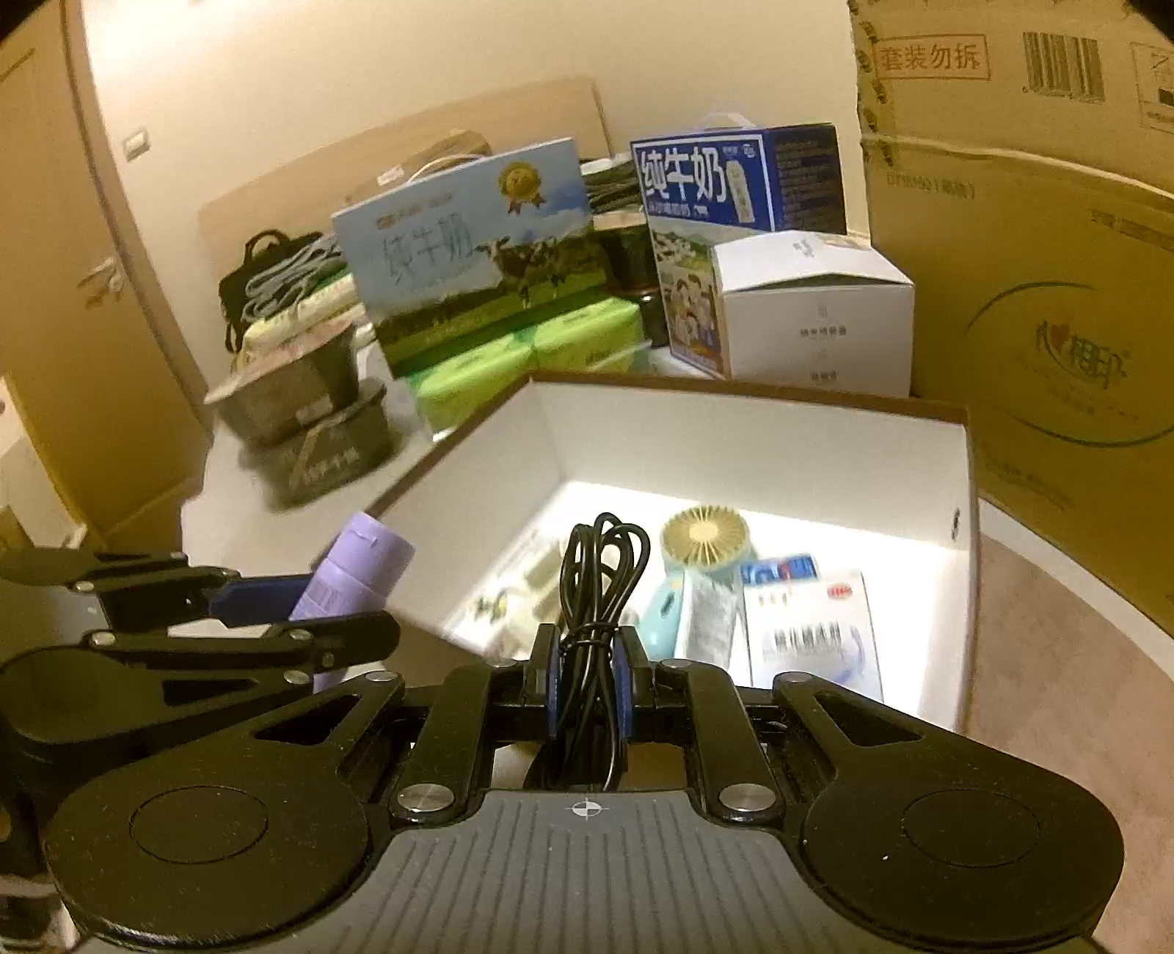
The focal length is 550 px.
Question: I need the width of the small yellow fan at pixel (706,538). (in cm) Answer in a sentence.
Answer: The width across the small yellow fan at pixel (706,538) works out to 6.0 centimetres.

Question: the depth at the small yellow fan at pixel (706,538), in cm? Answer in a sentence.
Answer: Relative to the camera, the small yellow fan at pixel (706,538) sits at a depth of 36.2 centimetres.

